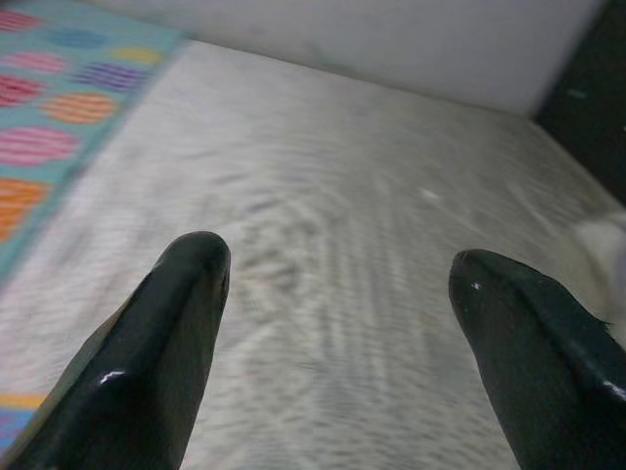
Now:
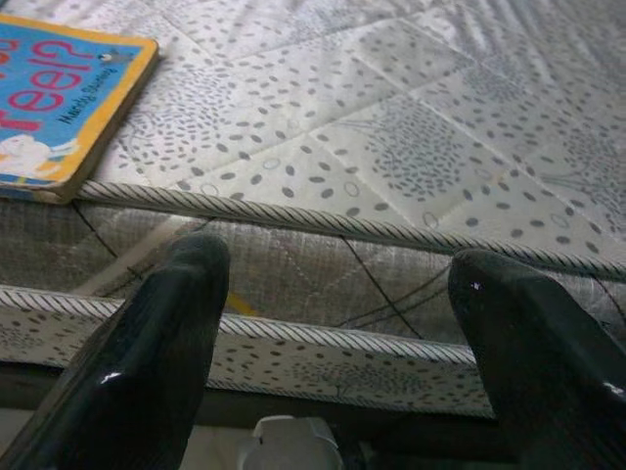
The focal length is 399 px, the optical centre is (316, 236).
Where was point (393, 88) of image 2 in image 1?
[259, 421]
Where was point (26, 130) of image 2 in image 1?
out of view
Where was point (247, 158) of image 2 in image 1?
out of view
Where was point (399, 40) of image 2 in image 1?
[273, 353]
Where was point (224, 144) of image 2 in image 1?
out of view
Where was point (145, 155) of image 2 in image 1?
out of view
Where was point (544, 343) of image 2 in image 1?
on the gripper
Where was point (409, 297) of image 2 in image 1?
out of view
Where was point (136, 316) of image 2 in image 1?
on the gripper
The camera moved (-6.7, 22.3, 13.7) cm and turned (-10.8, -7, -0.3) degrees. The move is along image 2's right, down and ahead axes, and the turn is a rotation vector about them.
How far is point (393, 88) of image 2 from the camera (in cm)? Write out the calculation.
Same point in image 1: (259, 421)
Lens distortion: small
With the camera's turn undone = (259, 421) rotated by (10.8, 7, 0.3) degrees = (310, 335)
Shift in y = 335 − 88 = 247 px
Pixels from centre = 335 − 236 = 99 px
Depth = (focal length × move down − pixels from centre × move ahead) ÷ shift = (399 × 22.3 − 99 × 13.7) ÷ 247 = (8897.7 − 1356.3) ÷ 247 = 7541.4 ÷ 247 = 30.5 cm
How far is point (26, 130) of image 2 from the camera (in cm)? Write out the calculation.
Same point in image 1: out of view, so can't triangulate
Estimated depth ≈ 21.0 cm
